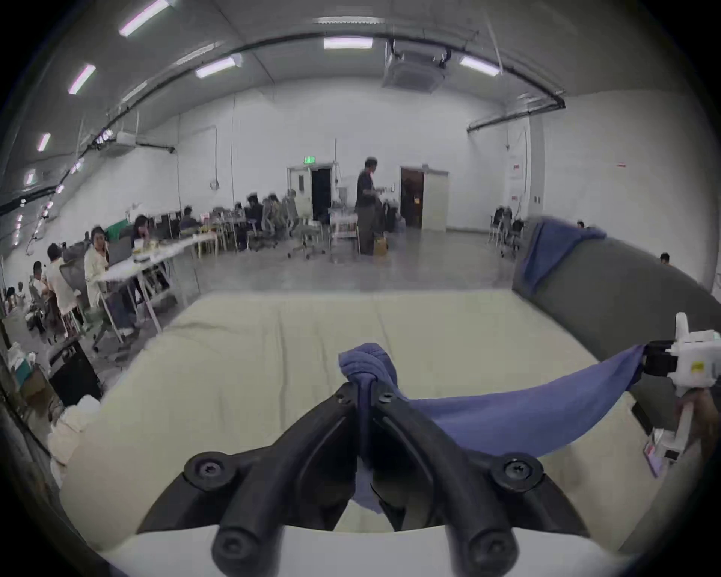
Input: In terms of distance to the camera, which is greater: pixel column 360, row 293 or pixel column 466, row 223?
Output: pixel column 466, row 223
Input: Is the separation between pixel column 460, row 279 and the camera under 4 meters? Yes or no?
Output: yes
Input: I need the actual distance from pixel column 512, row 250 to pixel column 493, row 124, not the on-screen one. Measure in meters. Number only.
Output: 3.77
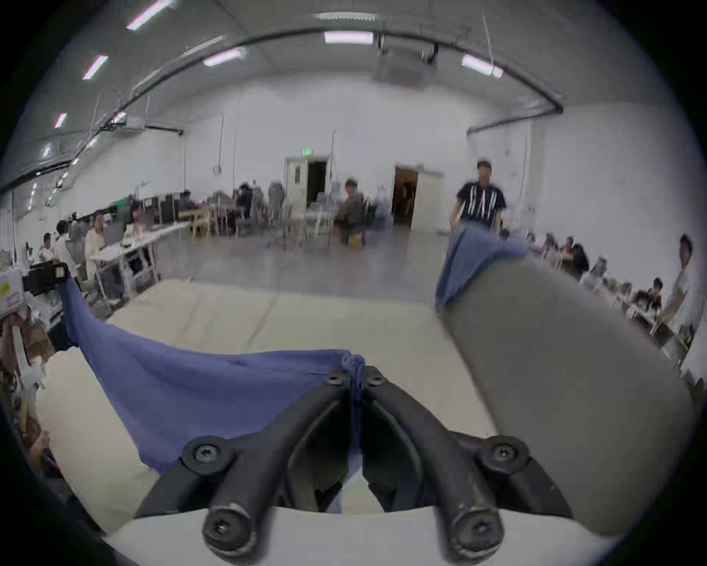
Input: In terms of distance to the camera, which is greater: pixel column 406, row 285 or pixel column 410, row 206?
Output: pixel column 410, row 206
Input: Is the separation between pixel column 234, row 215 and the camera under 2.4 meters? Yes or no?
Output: no
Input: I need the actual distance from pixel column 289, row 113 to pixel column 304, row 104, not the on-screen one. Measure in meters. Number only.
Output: 0.57
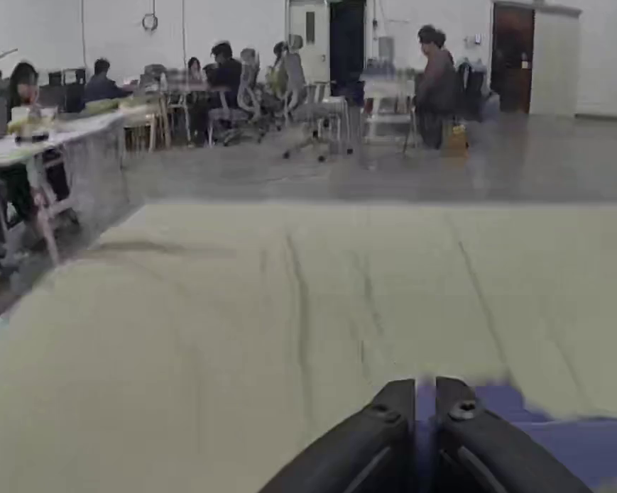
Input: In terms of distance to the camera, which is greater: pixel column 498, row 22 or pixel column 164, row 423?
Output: pixel column 498, row 22
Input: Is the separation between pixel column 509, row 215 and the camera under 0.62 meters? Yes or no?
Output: no
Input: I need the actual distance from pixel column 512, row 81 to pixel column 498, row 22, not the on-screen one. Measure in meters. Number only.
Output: 1.08
